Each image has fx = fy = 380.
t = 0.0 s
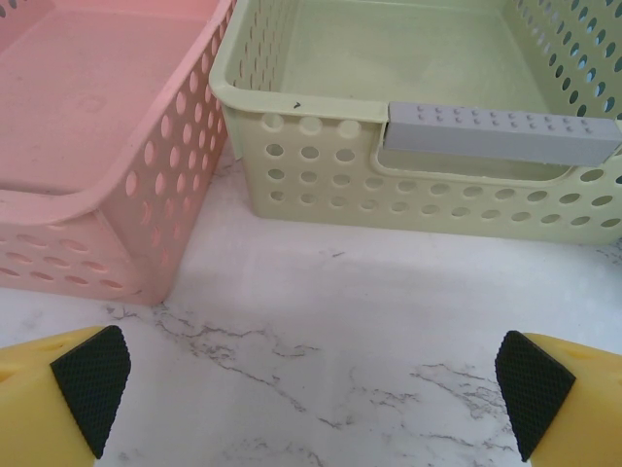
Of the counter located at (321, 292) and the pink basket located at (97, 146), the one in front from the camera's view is the counter.
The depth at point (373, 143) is 147 mm.
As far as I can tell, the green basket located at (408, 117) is 132 mm from the camera.
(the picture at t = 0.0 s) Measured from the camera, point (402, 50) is 302 mm away.
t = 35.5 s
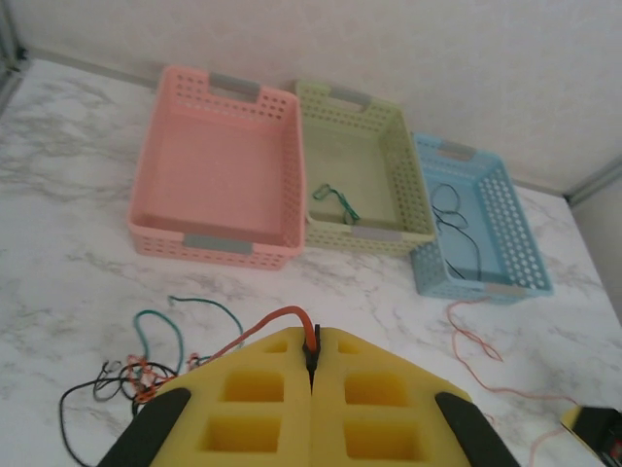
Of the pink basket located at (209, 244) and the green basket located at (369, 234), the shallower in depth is the pink basket.
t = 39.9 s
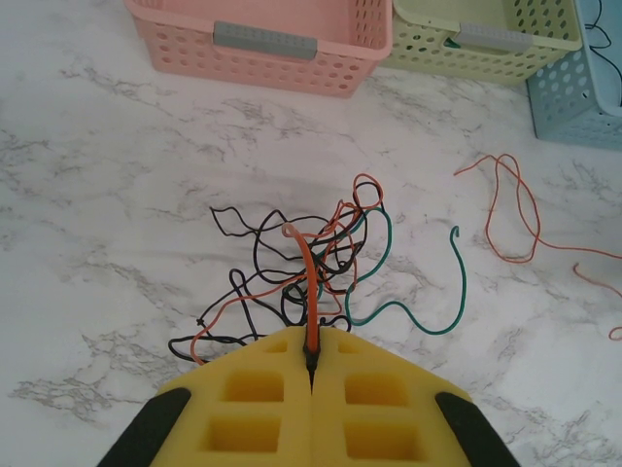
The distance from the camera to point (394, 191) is 378 mm.
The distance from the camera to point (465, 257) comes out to 379 mm.
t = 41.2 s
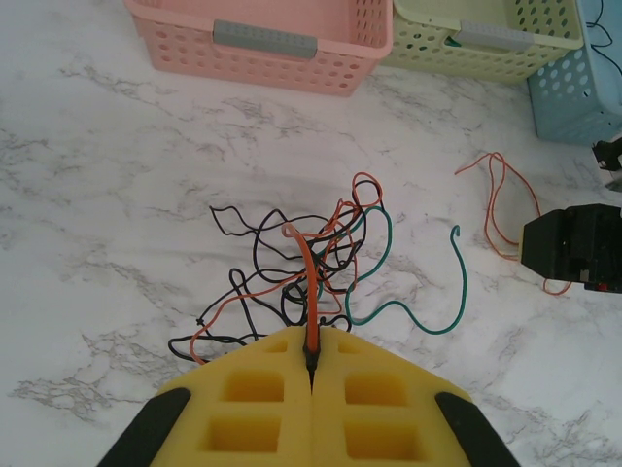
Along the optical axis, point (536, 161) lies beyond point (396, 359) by 354 mm.
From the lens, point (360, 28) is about 376 mm away.
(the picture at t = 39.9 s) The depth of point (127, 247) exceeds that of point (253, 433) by 246 mm.
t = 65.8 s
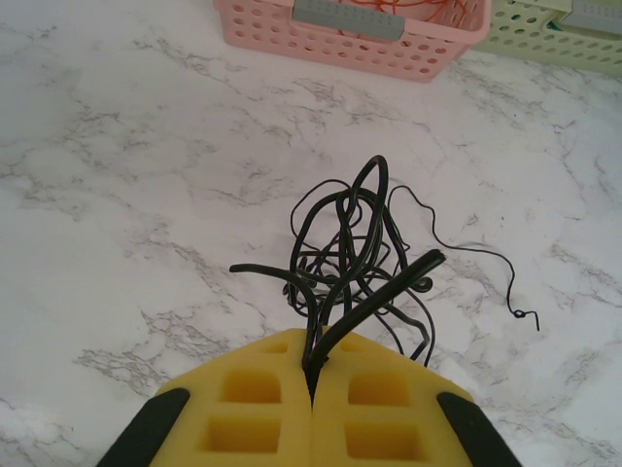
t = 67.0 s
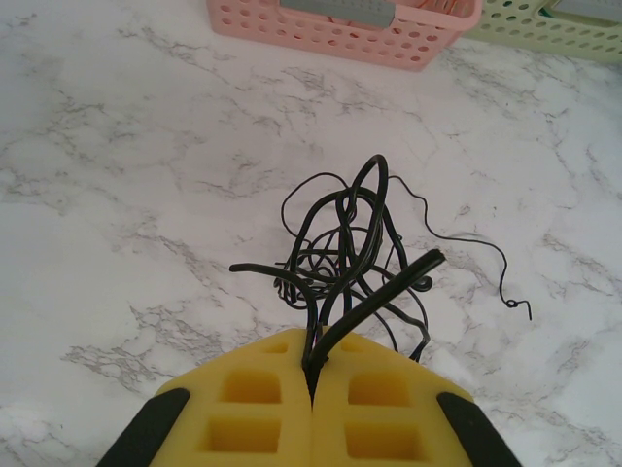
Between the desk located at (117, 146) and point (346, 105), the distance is 195 mm.
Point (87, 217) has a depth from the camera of 289 mm.
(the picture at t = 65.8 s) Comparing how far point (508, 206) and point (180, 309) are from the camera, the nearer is point (180, 309).
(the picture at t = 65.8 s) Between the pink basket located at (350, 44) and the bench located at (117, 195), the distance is 223 mm.
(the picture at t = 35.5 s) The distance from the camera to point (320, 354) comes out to 78 mm.
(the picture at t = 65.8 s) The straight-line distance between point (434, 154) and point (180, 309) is 258 mm.
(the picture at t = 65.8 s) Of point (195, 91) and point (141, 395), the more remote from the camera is point (195, 91).
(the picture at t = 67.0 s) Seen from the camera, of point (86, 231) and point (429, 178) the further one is point (429, 178).
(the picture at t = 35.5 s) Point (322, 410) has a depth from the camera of 61 mm.
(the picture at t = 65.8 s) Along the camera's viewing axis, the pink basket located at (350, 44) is 304 mm out.
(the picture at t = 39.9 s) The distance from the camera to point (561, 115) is 401 mm.
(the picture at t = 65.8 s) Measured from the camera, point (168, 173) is 309 mm away.
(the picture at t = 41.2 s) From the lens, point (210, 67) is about 338 mm away.
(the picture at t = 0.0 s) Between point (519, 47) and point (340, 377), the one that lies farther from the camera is point (519, 47).
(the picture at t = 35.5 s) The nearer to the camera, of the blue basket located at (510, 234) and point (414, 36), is point (414, 36).
